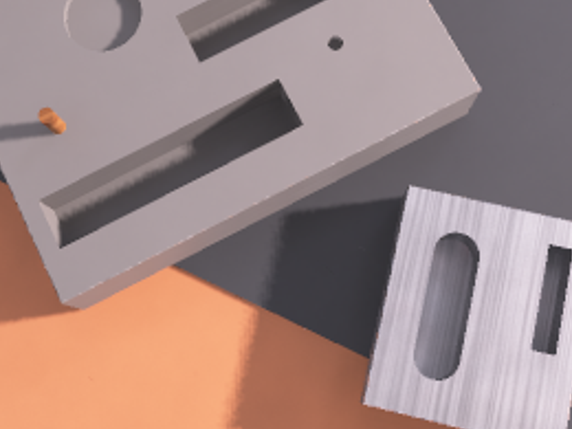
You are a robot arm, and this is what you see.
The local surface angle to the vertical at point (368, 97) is 90°.
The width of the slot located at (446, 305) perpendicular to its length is 1.8 centimetres.
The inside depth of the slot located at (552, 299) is 1.7 centimetres.
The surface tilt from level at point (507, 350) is 0°.
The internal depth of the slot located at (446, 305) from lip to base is 1.9 centimetres.
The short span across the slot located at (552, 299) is 0.9 centimetres.
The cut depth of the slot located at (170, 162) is 2.5 centimetres.
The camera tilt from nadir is 9°.
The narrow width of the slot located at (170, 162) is 2.1 centimetres.
